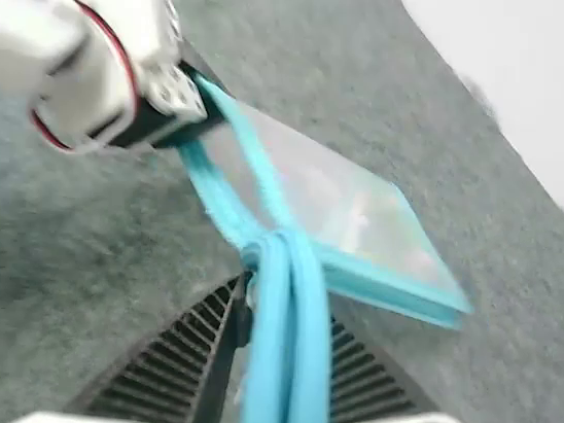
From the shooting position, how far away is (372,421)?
7.9cm

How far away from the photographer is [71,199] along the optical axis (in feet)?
0.99

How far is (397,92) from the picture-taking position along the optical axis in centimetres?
47.9

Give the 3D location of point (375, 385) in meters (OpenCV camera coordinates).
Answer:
(0.018, 0.033, 0.090)

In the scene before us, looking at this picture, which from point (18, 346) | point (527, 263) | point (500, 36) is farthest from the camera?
point (500, 36)

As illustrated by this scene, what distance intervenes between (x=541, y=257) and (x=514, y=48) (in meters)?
0.24

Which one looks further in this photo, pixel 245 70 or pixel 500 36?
pixel 500 36

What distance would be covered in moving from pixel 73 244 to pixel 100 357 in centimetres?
7.1

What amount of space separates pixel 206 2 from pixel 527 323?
41.1cm

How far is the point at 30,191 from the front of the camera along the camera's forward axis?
0.30 meters

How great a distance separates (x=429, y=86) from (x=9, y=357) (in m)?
0.45

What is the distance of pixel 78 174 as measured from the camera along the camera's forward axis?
310mm

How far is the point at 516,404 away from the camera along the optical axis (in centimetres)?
35.4

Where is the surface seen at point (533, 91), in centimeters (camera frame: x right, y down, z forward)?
(28.6, -13.7, 51.6)

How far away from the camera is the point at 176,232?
0.32 metres

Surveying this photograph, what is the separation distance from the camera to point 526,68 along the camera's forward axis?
1.685 ft

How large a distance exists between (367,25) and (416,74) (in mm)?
78

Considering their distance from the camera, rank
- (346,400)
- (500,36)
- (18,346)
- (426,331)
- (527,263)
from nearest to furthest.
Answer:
(346,400) < (18,346) < (426,331) < (527,263) < (500,36)

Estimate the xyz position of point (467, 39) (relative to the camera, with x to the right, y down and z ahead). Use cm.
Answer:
(22.0, -20.4, 54.0)

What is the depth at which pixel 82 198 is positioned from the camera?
305 mm

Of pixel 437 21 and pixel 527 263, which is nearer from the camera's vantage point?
pixel 527 263

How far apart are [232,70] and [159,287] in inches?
8.35

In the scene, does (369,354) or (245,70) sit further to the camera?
(245,70)
